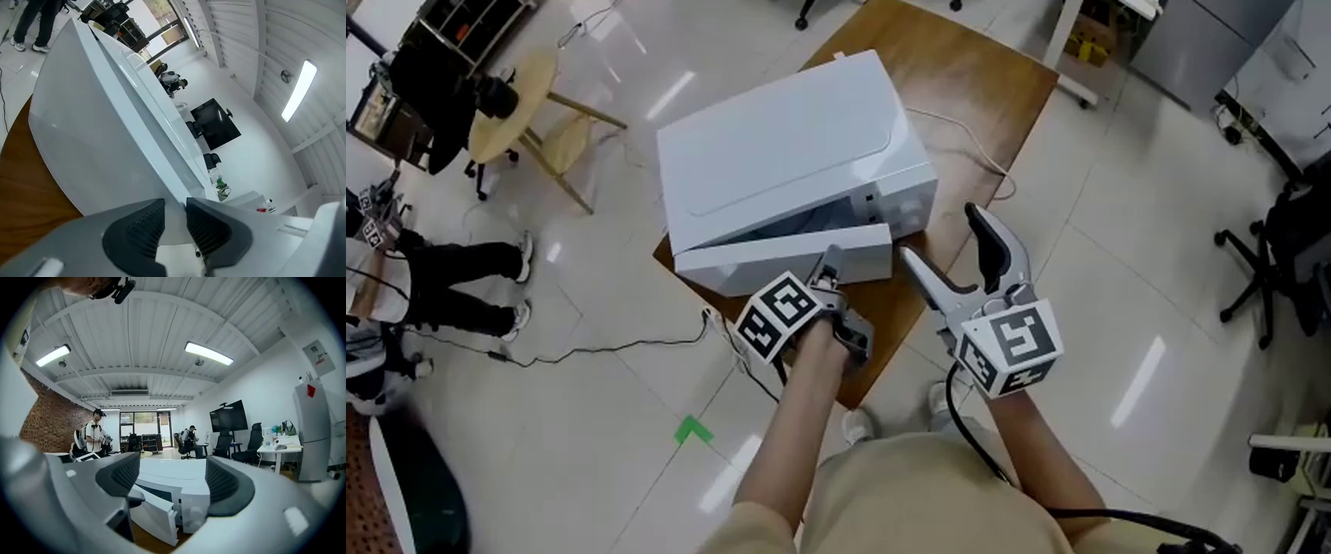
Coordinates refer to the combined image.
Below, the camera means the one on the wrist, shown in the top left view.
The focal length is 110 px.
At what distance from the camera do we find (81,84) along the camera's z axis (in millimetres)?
82

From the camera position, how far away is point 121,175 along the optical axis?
9.5cm

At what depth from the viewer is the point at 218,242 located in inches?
1.87

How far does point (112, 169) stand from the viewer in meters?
0.10

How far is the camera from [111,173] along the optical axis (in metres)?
0.10

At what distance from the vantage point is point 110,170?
96 mm

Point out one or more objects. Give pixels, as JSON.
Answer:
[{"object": "white door", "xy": [95, 134]}]
